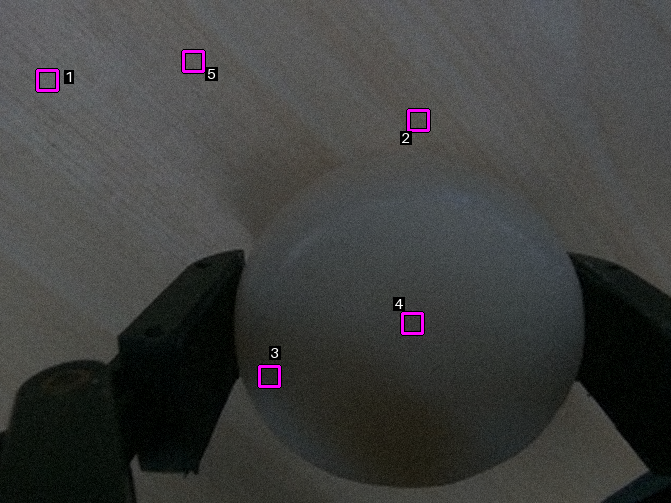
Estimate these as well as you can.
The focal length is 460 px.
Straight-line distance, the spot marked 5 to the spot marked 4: 0.081 meters.
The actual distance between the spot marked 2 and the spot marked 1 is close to 0.088 meters.
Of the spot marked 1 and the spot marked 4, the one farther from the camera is the spot marked 1.
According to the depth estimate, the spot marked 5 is 0.107 meters from the camera.
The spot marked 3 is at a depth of 0.073 meters.
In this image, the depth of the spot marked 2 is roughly 0.110 meters.
